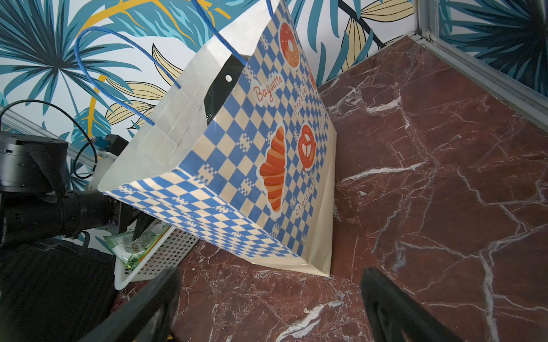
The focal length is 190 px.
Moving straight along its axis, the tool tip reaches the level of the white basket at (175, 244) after 0.267 m.
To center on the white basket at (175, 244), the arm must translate left.
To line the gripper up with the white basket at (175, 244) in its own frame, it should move 0.222 m left and 0.264 m down.
